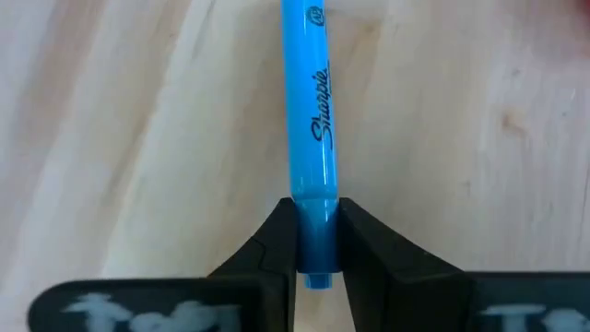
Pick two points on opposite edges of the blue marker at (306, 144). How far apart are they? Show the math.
Physical size ≈ 1.5 cm
Opposite edges: (288, 145), (335, 143)
Size in the image = √((335 - 288)² + (145 - 143)²) = 47 px
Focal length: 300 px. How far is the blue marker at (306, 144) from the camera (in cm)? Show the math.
Depth = focal length × physical size / size in the image = 300 × 1.5 / 47 = 9.6 cm
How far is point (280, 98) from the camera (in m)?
0.125
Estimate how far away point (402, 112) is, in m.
0.117
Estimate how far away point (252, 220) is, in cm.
11.8
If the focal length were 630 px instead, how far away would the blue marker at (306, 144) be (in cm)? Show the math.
Depth = focal length × physical size / size in the image = 630 × 1.5 / 47 = 20.1 cm
